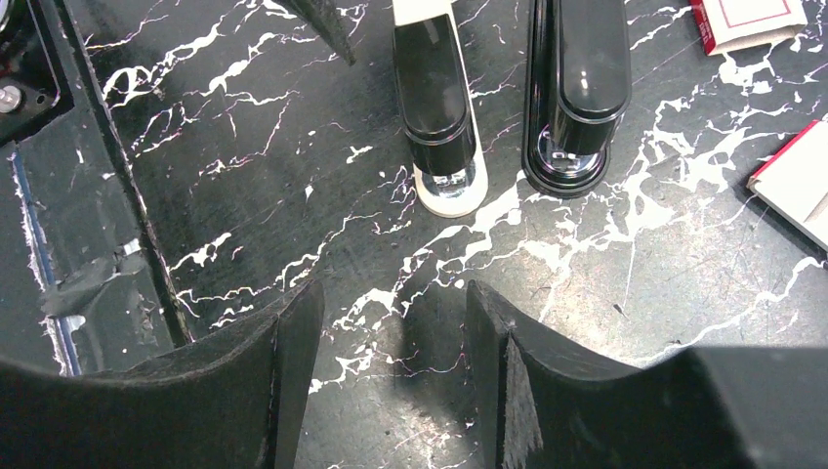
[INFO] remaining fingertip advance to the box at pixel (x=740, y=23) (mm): 121
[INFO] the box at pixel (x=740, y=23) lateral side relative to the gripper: right
